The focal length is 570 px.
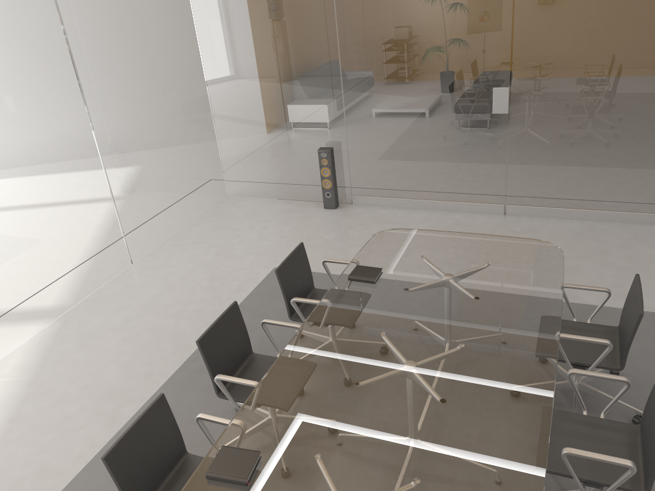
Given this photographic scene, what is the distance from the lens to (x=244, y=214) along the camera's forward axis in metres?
6.73

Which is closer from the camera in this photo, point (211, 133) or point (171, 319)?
point (171, 319)

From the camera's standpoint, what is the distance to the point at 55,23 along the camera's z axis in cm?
476

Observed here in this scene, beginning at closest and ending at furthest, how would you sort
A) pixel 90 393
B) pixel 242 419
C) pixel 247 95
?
pixel 242 419 < pixel 90 393 < pixel 247 95

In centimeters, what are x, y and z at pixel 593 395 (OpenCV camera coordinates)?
(161, 91, 346)

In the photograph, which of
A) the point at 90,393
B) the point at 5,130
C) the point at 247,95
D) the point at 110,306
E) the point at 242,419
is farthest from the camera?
the point at 247,95

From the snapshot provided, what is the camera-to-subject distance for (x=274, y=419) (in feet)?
8.66

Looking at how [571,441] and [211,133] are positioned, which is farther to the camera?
[211,133]

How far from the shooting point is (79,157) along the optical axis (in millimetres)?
5117

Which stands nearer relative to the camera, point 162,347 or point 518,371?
point 518,371

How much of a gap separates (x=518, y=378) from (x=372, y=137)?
3.94 metres

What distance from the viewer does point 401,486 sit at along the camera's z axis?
2240 mm

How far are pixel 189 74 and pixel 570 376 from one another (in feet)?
17.0

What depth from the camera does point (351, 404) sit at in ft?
8.79

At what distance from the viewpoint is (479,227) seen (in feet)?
19.1

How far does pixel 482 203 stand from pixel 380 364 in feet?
11.7

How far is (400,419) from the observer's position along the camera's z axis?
2.56 m

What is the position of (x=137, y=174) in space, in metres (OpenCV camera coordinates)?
(-1.93, -0.72, 5.81)

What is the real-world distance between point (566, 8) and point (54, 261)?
4.94 m

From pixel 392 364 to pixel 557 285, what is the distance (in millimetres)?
1199

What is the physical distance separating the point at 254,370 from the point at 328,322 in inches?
22.1

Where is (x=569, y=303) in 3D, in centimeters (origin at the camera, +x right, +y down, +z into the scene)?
(151, 36, 357)

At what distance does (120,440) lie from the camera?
251 centimetres
